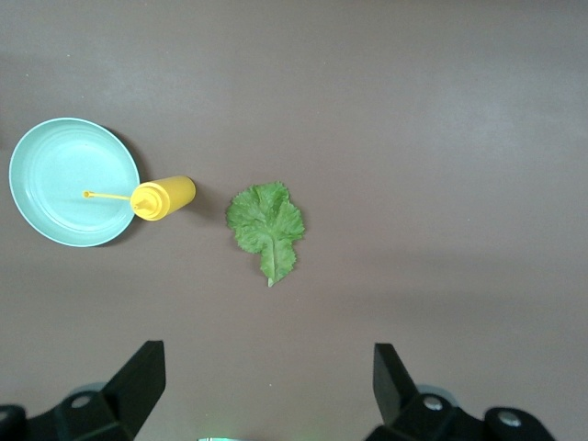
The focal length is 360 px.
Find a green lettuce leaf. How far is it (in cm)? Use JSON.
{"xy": [264, 220], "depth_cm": 57.2}
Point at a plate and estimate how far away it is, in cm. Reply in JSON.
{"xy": [66, 156], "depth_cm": 55.4}
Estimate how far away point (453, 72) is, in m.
0.543
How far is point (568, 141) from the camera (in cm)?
56.6
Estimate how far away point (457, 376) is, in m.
0.641
